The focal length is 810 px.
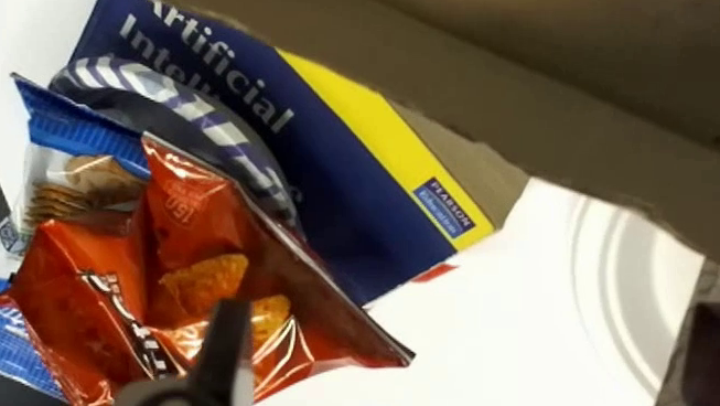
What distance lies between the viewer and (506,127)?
7.01 inches

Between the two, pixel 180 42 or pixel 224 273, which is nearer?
pixel 224 273

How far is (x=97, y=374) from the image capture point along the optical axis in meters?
0.339

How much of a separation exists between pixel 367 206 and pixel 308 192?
0.029m

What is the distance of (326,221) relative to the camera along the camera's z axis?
360mm

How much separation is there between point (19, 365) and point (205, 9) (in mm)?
285

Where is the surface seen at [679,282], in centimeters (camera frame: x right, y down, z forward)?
(12.5, 3.2, 32.3)

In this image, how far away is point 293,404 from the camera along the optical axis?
21.39 inches

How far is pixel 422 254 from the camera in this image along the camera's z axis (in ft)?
1.124

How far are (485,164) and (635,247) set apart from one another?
0.224 ft

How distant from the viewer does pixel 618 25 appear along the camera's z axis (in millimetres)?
193

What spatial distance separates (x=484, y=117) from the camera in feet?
0.588

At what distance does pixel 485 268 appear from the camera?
36.8 centimetres

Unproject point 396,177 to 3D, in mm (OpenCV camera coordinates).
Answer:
(14, -10, 328)

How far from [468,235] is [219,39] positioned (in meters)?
0.128

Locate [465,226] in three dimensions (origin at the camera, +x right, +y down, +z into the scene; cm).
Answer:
(4.2, 1.0, 32.2)

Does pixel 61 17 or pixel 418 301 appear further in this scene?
pixel 61 17

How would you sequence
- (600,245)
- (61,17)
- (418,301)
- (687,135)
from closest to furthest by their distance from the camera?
(687,135) < (600,245) < (418,301) < (61,17)

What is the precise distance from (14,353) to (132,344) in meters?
0.098

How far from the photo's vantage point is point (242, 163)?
0.311m

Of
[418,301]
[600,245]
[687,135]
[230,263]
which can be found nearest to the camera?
[687,135]

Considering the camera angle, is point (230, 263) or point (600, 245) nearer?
point (230, 263)
